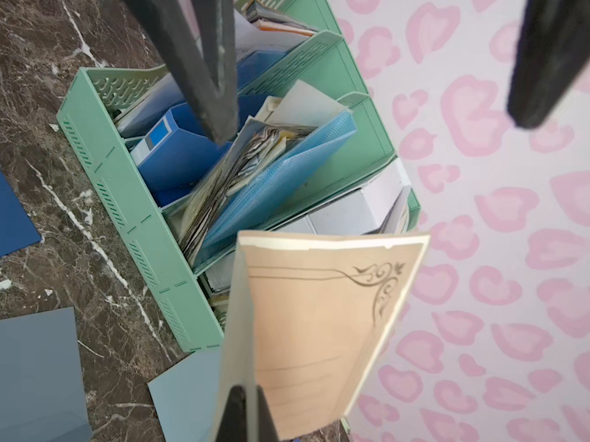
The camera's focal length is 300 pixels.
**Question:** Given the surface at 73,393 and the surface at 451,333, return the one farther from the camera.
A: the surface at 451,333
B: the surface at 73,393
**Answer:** A: the surface at 451,333

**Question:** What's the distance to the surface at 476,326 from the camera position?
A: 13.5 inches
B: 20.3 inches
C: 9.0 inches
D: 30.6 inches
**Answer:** B: 20.3 inches

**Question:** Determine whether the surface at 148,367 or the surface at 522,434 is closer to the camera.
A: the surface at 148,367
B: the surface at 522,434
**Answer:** A: the surface at 148,367

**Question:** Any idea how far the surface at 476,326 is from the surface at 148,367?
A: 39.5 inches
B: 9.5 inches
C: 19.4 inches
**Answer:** C: 19.4 inches

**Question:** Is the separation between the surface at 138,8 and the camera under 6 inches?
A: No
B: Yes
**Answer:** B: Yes

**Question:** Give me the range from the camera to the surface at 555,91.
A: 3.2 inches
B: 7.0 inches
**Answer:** A: 3.2 inches

